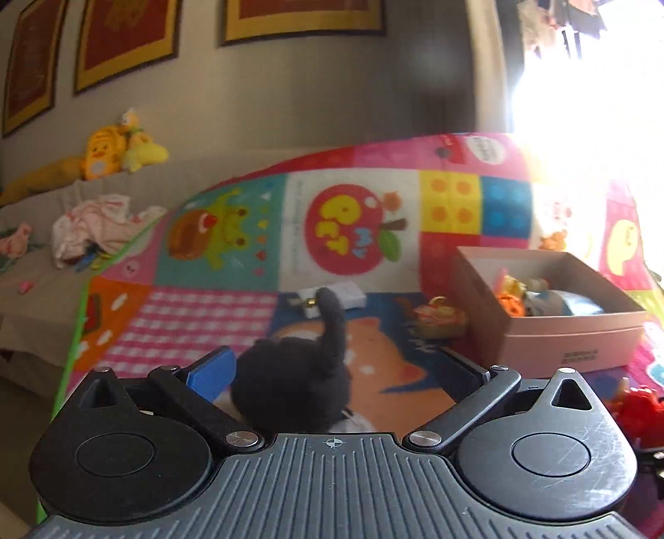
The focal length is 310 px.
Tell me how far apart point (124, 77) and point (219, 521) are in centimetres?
169.7

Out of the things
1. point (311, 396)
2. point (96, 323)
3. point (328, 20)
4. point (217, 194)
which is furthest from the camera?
point (328, 20)

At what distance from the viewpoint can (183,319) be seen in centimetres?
36.4

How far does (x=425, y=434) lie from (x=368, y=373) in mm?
216

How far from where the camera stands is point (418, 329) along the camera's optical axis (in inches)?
12.92

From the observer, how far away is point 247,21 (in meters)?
0.948

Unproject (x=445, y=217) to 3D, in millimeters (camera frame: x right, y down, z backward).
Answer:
(167, -83, -429)

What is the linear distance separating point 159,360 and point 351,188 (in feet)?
1.108

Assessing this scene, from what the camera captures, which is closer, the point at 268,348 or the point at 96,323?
the point at 268,348

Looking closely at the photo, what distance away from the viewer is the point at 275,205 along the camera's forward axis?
1.442 ft

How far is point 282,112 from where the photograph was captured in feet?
3.718

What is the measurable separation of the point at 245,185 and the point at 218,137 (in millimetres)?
884

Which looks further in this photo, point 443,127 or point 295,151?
point 295,151

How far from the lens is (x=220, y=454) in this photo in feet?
0.197

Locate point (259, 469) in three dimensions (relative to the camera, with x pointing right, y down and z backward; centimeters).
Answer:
(-1.4, 3.8, -5.1)

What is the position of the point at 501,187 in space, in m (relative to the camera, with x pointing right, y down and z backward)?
(0.266, -0.136, -0.425)

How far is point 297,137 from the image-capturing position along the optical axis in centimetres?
117.0

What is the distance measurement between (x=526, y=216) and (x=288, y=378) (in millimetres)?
446

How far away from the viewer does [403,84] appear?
1.075 meters

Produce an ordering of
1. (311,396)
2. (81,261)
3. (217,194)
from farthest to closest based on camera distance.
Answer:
(81,261) → (217,194) → (311,396)

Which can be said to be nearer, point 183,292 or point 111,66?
point 183,292

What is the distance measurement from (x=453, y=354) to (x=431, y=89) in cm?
101.9

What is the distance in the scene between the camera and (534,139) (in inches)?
18.09
